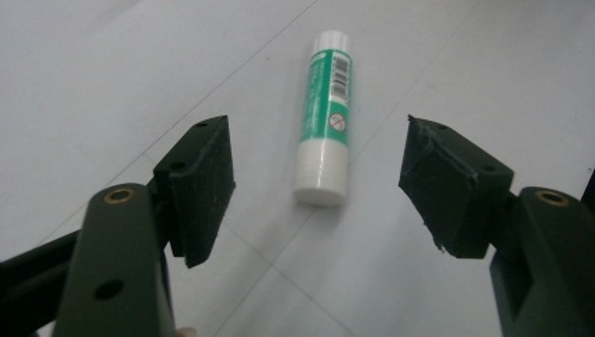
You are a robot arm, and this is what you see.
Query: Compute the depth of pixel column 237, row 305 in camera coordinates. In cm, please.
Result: 13.8 cm
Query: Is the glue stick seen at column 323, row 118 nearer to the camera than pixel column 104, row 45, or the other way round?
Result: The glue stick seen at column 323, row 118
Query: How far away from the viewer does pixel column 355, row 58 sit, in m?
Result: 0.196 m
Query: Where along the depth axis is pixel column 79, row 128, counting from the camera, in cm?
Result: 17.2 cm
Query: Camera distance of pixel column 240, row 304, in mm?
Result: 139 mm
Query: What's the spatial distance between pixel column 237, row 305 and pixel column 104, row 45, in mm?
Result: 181 mm
